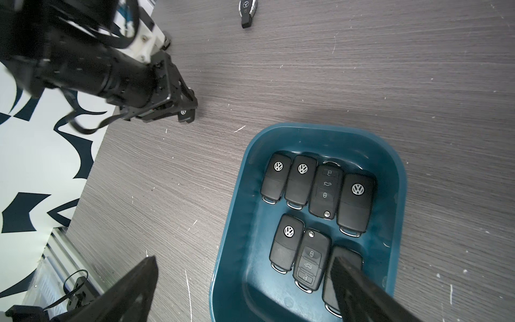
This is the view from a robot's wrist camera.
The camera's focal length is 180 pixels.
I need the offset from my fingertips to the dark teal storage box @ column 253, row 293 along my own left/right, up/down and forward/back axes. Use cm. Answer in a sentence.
Expressed in the hand's own frame, the displacement to the dark teal storage box is 0.3 centimeters to the right, 17.9 centimeters down and 8.7 centimeters forward.
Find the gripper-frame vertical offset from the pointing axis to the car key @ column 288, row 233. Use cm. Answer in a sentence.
The TCP, moving up or down in the gripper's own frame to center on the car key @ column 288, row 233, needs to go 9.3 centimeters down.
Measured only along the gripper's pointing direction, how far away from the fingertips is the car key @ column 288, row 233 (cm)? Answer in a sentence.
The gripper's remaining advance to be level with the car key @ column 288, row 233 is 10.8 centimeters.
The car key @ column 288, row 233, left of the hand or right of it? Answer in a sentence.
The car key @ column 288, row 233 is positioned to the gripper's right.
